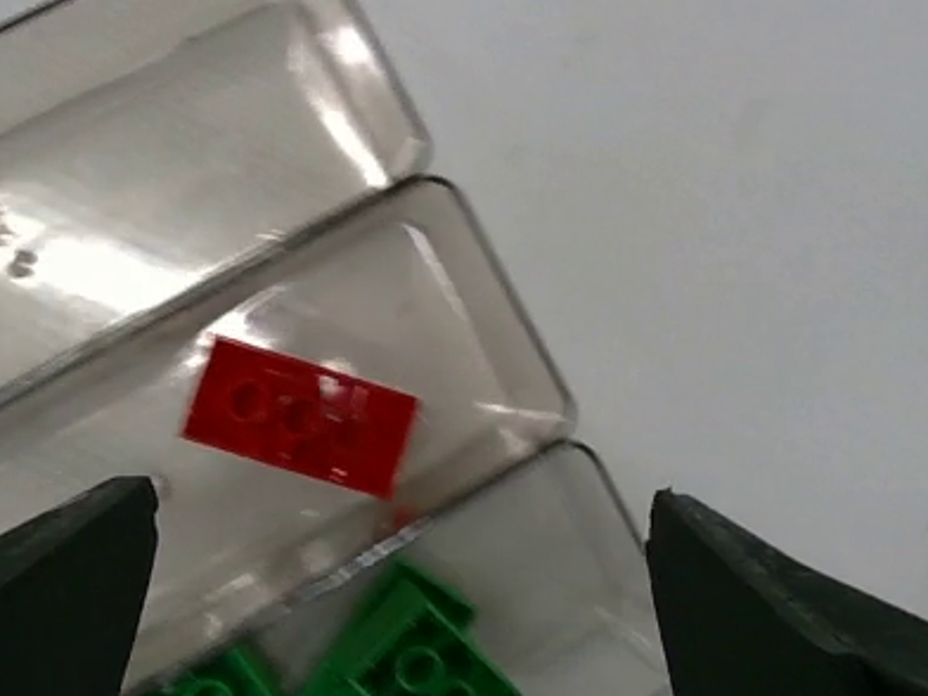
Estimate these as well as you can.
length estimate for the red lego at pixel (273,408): 2.4 in
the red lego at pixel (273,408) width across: 1.2 in
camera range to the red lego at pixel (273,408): 10.6 in
